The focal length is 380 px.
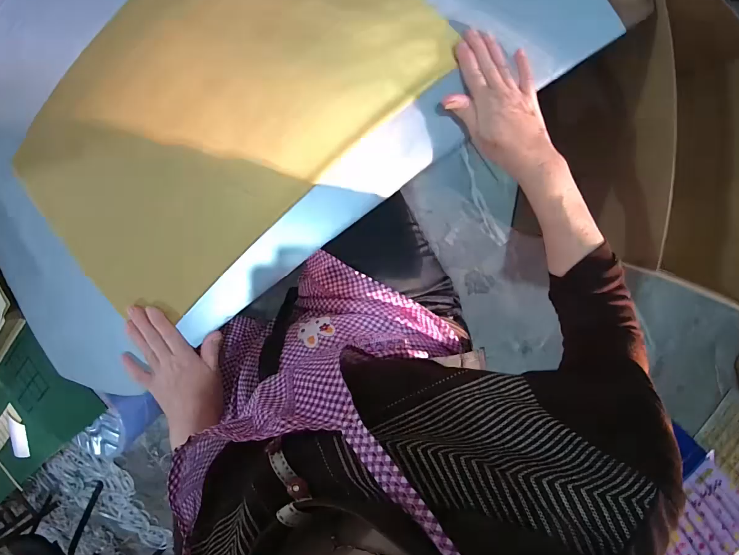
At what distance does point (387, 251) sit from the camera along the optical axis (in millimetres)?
456

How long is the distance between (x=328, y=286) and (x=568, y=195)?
297mm

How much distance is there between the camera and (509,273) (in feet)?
3.065

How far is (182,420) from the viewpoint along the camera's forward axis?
34.3 cm

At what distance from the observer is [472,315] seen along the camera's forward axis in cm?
93.0

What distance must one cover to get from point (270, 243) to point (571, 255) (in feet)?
0.995

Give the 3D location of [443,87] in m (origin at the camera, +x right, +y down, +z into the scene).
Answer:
(0.081, -0.197, 0.356)

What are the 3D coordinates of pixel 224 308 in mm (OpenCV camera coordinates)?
(-158, 33, 392)

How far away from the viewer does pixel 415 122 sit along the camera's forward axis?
36.2 cm

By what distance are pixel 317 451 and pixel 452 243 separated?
744 mm

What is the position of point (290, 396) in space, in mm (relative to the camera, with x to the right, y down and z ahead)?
(-62, 96, 290)

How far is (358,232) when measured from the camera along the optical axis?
464 mm

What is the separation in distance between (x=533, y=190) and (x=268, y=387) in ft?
1.015

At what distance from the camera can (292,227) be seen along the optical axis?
37.4 centimetres

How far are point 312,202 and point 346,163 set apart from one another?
5.2 centimetres

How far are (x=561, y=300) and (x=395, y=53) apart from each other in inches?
12.03

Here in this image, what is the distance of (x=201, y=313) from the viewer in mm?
392

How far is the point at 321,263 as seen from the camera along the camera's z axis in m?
0.482
